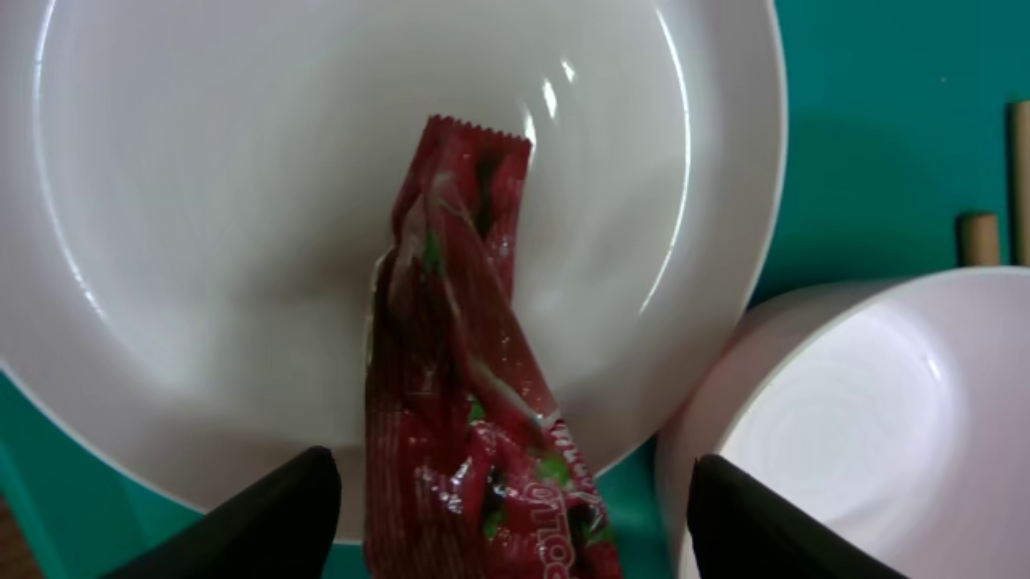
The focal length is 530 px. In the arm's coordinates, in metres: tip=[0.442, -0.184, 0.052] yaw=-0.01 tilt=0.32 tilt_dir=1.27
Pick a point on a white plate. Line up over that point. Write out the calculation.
White plate: at (213, 121)
Where the gripper would land: (510, 473)
Error right in the picture ≈ -0.070 m
Error up in the picture ≈ 0.069 m
Picture right, in the arm's axes = (cos(yaw), sin(yaw)) = (cos(-0.01), sin(-0.01)) = (1.000, -0.010)
Picture up, in the arm's axes = (-sin(yaw), cos(yaw)) = (0.010, 1.000)
Move = error right · picture right + error up · picture up = -0.070 · (1.000, -0.010) + 0.069 · (0.010, 1.000) = (-0.069, 0.070) m
Target = tip + move = (0.442, -0.184) + (-0.069, 0.070) = (0.373, -0.114) m
Length of the move = √((-0.069)² + 0.070²) = 0.098 m
Lined up before moving (within 0.02 m)? 0.098 ≥ 0.02, so no
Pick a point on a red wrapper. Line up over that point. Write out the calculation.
Red wrapper: at (485, 507)
Where the gripper would land: (510, 473)
Error right in the picture ≈ -0.005 m
Error up in the picture ≈ -0.006 m
Picture right, in the arm's axes = (cos(yaw), sin(yaw)) = (cos(-0.01), sin(-0.01)) = (1.000, -0.010)
Picture up, in the arm's axes = (-sin(yaw), cos(yaw)) = (0.010, 1.000)
Move = error right · picture right + error up · picture up = -0.005 · (1.000, -0.010) + (-0.006) · (0.010, 1.000) = (-0.005, -0.006) m
Target = tip + move = (0.442, -0.184) + (-0.005, -0.006) = (0.437, -0.190) m
Length of the move = √((-0.005)² + (-0.006)²) = 0.008 m
Lined up before moving (within 0.02 m)? 0.008 < 0.02, so yes
